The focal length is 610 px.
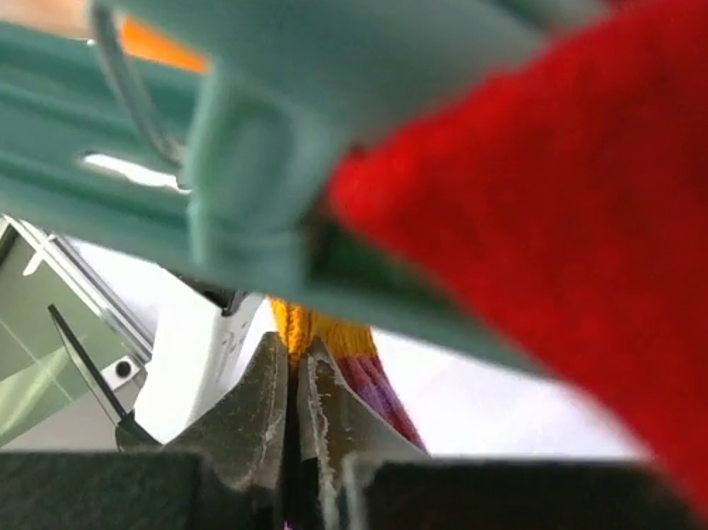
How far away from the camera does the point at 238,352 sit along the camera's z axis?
423 millimetres

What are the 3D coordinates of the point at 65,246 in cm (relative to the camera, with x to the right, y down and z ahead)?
(-45.5, -2.9, 92.1)

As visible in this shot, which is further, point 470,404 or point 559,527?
point 470,404

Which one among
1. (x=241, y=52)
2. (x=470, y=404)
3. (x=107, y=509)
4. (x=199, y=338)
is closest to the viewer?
(x=107, y=509)

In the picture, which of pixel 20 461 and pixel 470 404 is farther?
pixel 470 404

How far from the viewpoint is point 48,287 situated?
315.7 centimetres

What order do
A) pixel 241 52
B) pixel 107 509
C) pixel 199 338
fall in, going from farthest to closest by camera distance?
pixel 199 338
pixel 241 52
pixel 107 509

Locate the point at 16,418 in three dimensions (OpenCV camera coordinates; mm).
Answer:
(-2038, 927, 3478)

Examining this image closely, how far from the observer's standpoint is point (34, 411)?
341.4 centimetres

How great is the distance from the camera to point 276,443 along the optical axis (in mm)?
79

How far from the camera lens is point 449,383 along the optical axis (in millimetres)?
769

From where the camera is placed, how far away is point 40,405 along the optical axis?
339.0 cm

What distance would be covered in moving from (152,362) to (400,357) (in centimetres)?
40.4

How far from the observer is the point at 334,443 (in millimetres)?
79

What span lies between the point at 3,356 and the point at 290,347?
388.3cm

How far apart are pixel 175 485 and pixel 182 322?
14.75 inches

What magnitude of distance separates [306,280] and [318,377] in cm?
4.8

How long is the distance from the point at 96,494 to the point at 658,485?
3.1 centimetres

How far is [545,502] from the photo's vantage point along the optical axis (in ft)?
0.109

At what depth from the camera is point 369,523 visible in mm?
32

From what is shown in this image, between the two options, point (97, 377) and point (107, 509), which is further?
point (97, 377)

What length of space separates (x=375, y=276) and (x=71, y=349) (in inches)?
32.93

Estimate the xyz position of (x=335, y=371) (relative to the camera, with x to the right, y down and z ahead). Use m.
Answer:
(-0.004, 0.020, 0.113)
